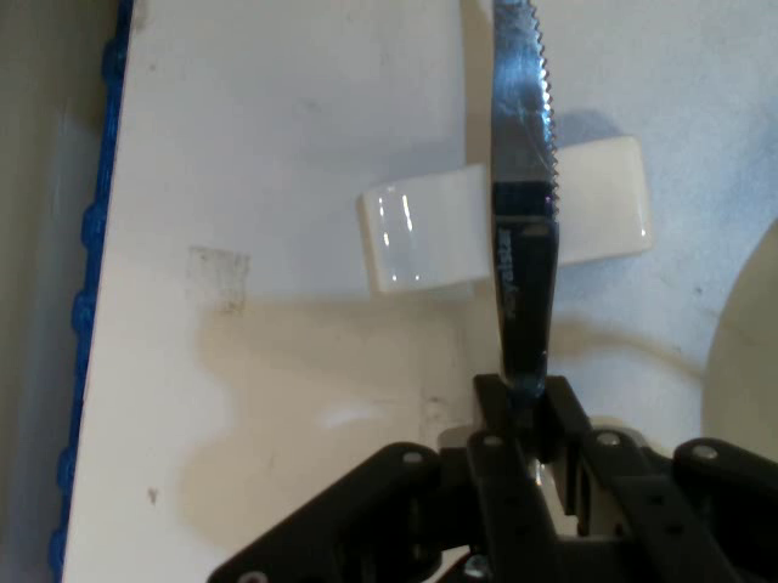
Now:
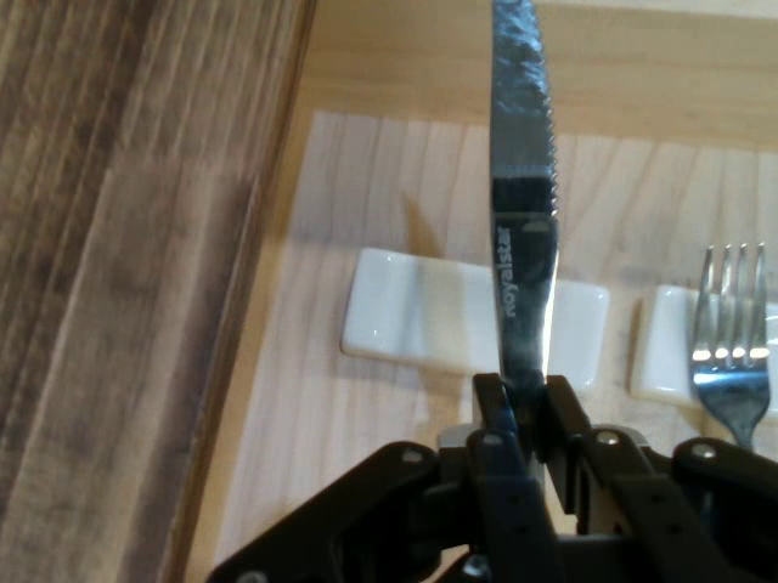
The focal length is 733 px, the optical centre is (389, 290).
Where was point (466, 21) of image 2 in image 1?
out of view
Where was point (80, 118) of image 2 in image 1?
out of view
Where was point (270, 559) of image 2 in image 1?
on the gripper
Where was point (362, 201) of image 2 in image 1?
out of view
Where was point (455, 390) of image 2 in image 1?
out of view
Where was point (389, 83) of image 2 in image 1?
out of view
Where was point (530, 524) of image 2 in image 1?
on the gripper
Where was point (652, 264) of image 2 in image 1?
out of view
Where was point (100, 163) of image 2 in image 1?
out of view
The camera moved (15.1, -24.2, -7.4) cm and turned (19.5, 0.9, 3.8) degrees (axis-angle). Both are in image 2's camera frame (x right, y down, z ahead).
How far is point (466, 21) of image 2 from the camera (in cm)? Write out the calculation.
Match in image 1: out of view, so can't triangulate
Depth by eye ≈ 27.2 cm
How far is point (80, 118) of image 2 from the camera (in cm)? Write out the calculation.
Match in image 1: out of view, so can't triangulate
Depth by eye ≈ 23.9 cm
